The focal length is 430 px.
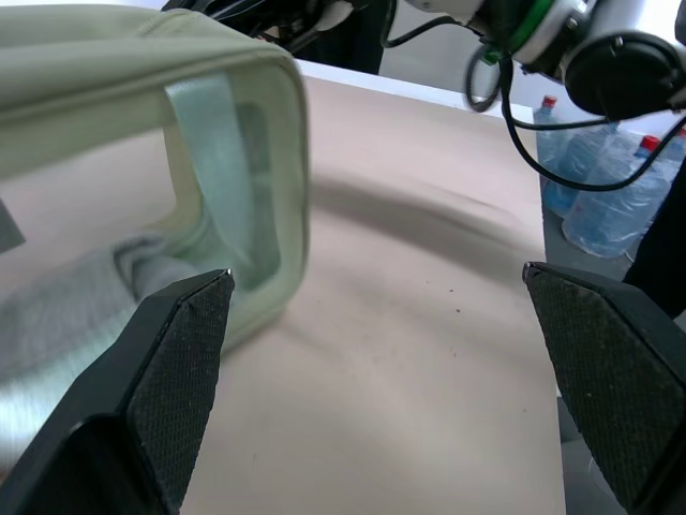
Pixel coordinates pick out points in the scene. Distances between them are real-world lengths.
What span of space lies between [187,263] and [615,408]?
0.880 feet

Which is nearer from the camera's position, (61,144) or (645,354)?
(645,354)

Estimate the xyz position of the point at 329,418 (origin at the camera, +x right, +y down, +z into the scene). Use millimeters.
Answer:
(-8, 82, 215)

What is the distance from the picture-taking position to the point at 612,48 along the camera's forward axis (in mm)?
261

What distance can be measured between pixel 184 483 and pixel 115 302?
215 millimetres

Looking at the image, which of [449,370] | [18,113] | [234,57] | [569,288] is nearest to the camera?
[569,288]

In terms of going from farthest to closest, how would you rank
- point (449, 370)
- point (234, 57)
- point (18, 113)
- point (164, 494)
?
point (449, 370), point (234, 57), point (18, 113), point (164, 494)

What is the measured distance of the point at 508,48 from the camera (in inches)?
11.72

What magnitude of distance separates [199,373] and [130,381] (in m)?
0.020

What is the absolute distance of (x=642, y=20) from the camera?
0.256 m

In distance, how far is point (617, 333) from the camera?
70 millimetres

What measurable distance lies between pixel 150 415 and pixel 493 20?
32.3 centimetres

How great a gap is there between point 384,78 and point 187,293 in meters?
0.745

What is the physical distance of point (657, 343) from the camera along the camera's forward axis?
0.064 metres

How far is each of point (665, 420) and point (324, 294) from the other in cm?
23.6

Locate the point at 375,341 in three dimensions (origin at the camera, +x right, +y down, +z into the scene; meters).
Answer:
(0.019, 0.051, 0.261)

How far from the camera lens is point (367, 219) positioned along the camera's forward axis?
369 mm

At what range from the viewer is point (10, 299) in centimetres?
24.4

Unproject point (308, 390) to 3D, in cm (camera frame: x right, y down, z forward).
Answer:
(-2.0, 7.1, 22.8)

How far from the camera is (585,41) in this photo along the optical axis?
271 millimetres

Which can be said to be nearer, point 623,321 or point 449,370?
point 623,321

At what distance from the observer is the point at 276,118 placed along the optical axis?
0.668ft
